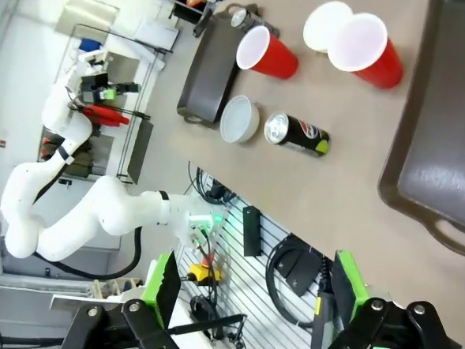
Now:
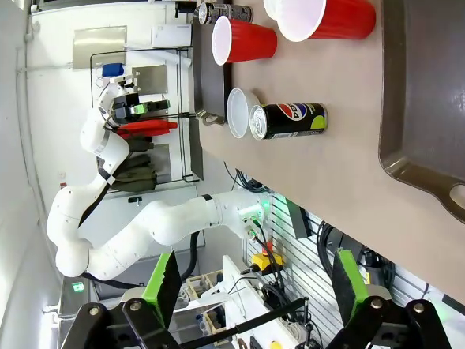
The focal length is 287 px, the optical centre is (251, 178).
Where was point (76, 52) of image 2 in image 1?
[64, 15]
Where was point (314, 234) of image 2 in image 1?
[265, 255]
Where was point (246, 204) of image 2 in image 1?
[199, 211]
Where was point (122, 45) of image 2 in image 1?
[108, 26]
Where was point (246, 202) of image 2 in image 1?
[199, 210]
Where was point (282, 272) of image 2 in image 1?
[217, 287]
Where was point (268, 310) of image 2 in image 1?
[193, 323]
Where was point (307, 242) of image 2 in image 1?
[254, 262]
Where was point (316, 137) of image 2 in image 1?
[313, 159]
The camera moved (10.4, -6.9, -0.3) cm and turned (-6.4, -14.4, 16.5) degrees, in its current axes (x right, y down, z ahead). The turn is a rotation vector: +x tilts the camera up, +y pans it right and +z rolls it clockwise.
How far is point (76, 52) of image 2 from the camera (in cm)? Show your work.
In image 1: (64, 15)
Lens distortion: too large to triangulate
Depth by eye ~ 321.1 cm
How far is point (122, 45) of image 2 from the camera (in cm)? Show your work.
In image 1: (108, 26)
Lens distortion: too large to triangulate
Depth by eye ~ 348.1 cm
